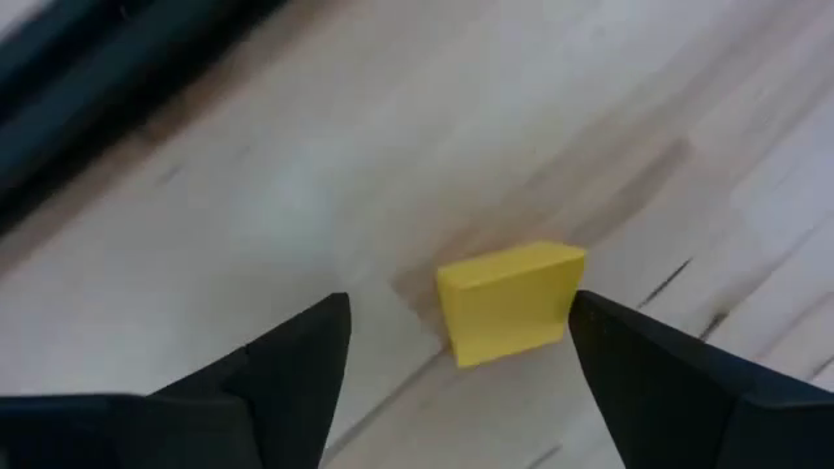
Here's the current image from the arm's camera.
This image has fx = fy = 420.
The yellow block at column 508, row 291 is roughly 1.3 inches across.
